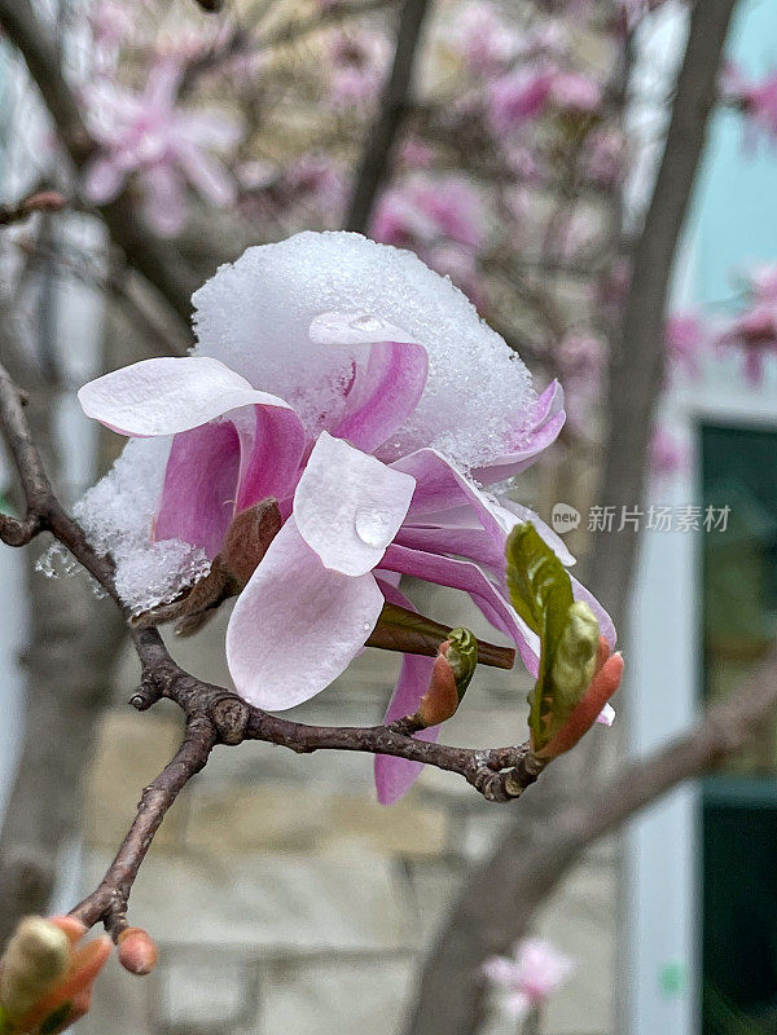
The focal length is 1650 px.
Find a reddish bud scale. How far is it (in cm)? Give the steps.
Location: (587, 707)
Edges: (552, 757), (622, 655)
Apparent size = √((622 − 552)² + (757 − 655)²) = 124 px
Actual size ≈ 2.0 cm
Depth = focal length × actual size ÷ apparent size = 1650 × 2.0 ÷ 124 = 26.6 cm
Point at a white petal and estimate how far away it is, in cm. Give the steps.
Location: (297, 624)
Edges: (255, 704), (326, 568)
Apparent size = √((326 − 255)² + (704 − 568)²) = 153 px
Actual size ≈ 2.6 cm
Depth = focal length × actual size ÷ apparent size = 1650 × 2.6 ÷ 153 = 28.0 cm
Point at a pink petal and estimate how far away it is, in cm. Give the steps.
Location: (400, 708)
Edges: (387, 573), (393, 804)
Apparent size = √((393 − 387)² + (804 − 573)²) = 231 px
Actual size ≈ 4.5 cm
Depth = focal length × actual size ÷ apparent size = 1650 × 4.5 ÷ 231 = 32.1 cm
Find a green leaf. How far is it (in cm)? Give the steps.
Location: (552, 629)
Edges: (529, 523), (562, 725)
Apparent size = √((562 − 529)² + (725 − 523)²) = 205 px
Actual size ≈ 3.2 cm
Depth = focal length × actual size ÷ apparent size = 1650 × 3.2 ÷ 205 = 25.8 cm
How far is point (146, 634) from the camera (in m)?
0.30
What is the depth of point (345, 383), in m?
0.31
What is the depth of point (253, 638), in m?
0.27
